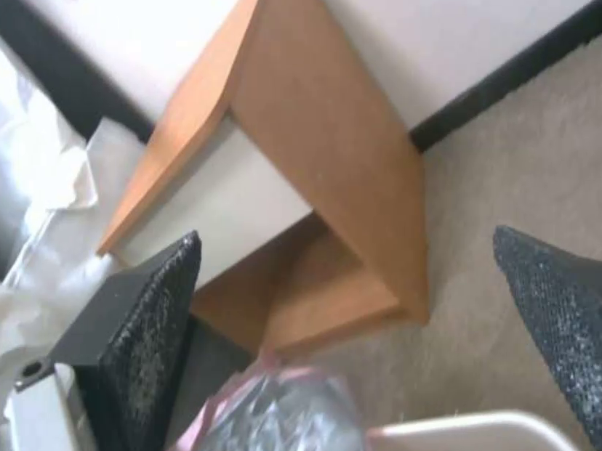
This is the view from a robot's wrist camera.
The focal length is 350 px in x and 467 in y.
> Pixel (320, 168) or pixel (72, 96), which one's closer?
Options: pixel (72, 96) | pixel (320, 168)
pixel (320, 168)
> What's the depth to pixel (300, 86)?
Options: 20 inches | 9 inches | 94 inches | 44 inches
20 inches
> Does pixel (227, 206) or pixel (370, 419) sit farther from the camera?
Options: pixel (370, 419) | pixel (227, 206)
pixel (370, 419)
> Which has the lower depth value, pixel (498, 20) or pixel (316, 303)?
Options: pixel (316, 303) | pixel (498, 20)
pixel (498, 20)
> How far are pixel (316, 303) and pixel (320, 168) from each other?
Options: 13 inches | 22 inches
13 inches
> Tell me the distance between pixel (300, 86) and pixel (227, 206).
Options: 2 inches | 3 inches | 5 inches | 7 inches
7 inches
